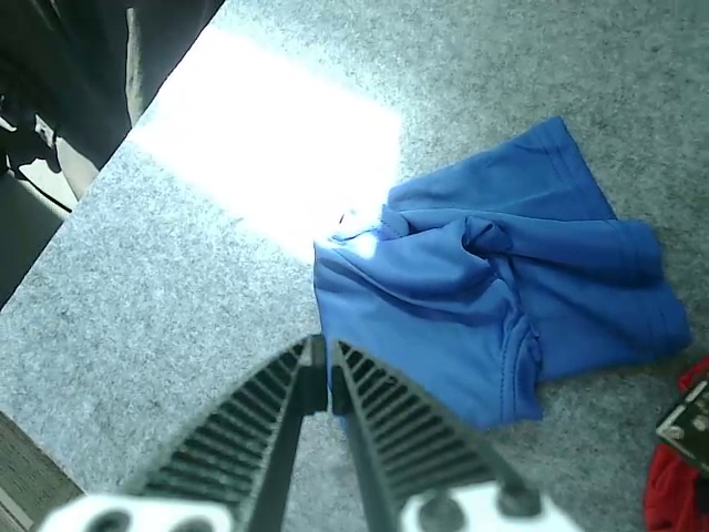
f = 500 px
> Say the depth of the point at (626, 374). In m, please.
The camera is 0.297 m from the point at (626, 374).
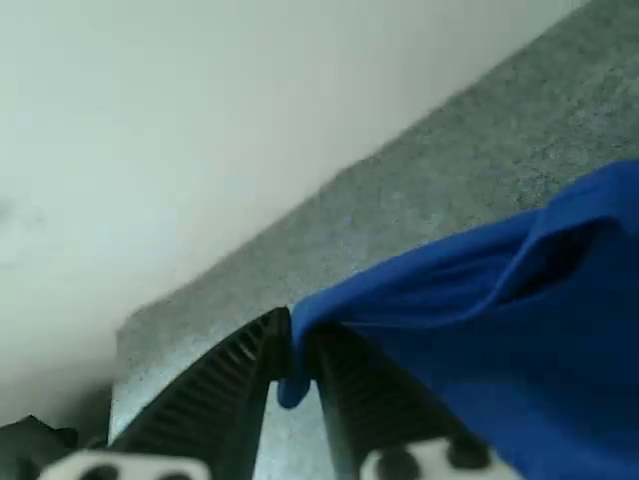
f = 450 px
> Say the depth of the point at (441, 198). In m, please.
The camera is 0.400 m from the point at (441, 198).
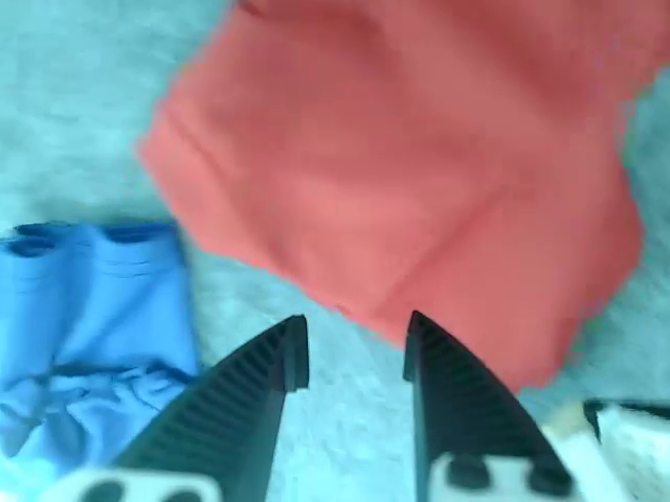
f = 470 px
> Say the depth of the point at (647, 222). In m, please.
The camera is 0.211 m from the point at (647, 222).
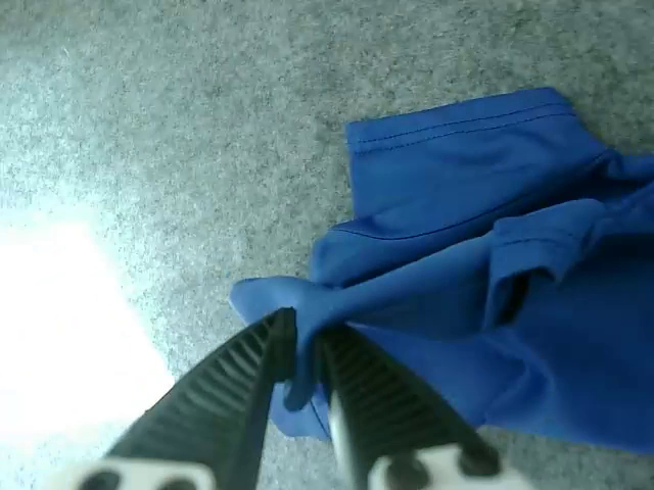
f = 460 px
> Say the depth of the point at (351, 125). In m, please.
The camera is 0.255 m from the point at (351, 125).
